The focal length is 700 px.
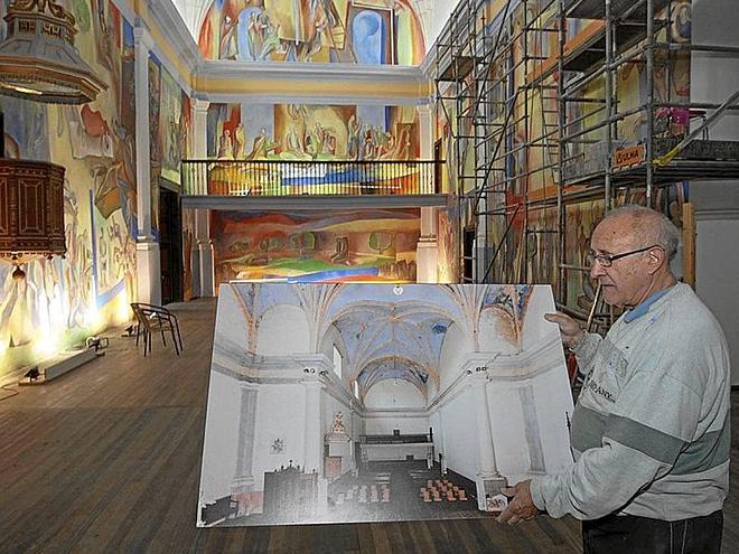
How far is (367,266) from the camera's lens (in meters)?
21.8

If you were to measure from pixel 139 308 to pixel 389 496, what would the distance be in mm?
8733

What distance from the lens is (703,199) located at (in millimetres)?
7711

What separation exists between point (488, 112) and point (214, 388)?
532 inches

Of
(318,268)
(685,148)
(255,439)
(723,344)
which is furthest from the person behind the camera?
(318,268)

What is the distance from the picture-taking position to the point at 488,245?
1536 centimetres

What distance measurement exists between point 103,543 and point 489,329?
240 cm

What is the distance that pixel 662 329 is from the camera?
2.05 meters

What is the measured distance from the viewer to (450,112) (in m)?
19.1

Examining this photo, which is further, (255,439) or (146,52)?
(146,52)

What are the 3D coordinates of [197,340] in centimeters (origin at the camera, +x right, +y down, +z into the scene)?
(-292, 108, 1200)

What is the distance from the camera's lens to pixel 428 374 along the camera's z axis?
10.9 feet

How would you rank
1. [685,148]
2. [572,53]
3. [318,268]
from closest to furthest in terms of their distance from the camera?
[685,148], [572,53], [318,268]

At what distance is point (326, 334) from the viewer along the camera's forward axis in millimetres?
3297

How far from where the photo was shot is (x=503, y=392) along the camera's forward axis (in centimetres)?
318

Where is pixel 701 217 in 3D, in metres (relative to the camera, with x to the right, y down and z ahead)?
(3.65, -0.65, 7.70)

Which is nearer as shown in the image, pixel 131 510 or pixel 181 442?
pixel 131 510

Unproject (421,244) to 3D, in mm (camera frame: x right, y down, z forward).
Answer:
(1598, -995, 21564)

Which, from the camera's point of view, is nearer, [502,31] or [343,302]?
[343,302]

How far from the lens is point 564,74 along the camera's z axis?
10.7 meters

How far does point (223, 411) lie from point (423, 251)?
18645 millimetres

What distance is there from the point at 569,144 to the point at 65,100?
7.11 metres

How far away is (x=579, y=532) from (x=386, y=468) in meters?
1.53
